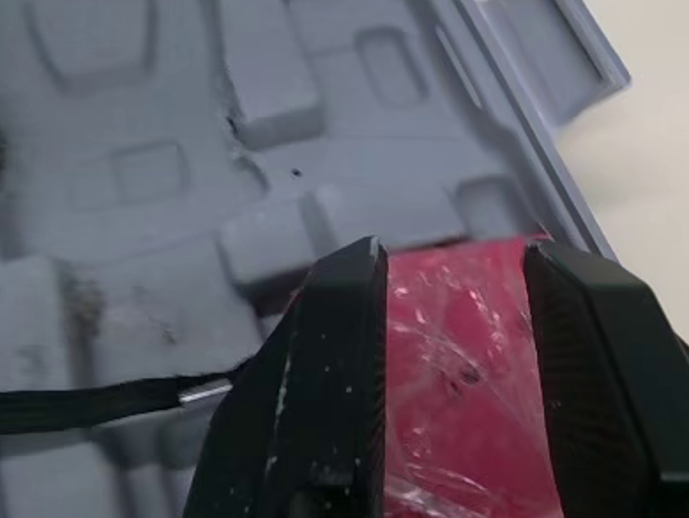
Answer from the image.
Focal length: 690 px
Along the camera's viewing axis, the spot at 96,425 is 5 inches out.
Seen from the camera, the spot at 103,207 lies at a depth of 6 inches.
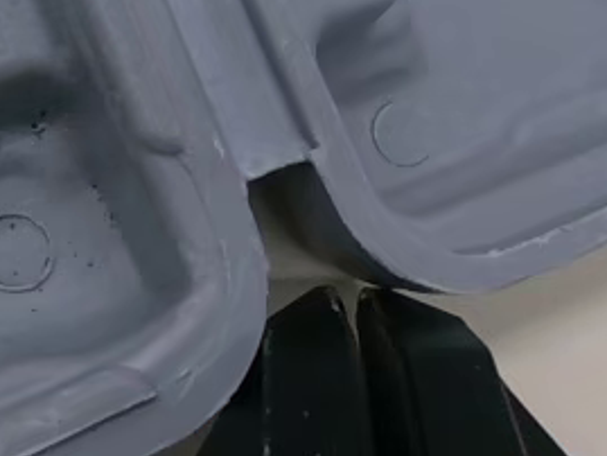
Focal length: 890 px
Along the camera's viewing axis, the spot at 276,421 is 3 inches out.
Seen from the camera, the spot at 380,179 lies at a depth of 4 inches.
